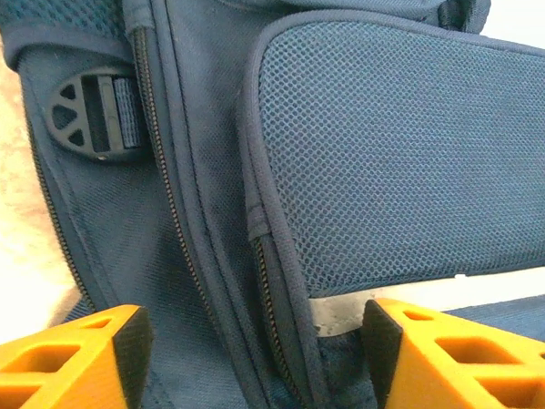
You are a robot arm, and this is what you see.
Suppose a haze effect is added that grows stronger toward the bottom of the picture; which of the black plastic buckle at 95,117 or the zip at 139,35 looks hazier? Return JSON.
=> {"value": "the black plastic buckle"}
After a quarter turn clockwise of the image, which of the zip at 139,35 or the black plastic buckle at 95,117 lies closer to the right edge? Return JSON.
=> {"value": "the zip"}
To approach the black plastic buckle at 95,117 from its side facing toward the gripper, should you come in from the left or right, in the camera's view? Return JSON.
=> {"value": "right"}
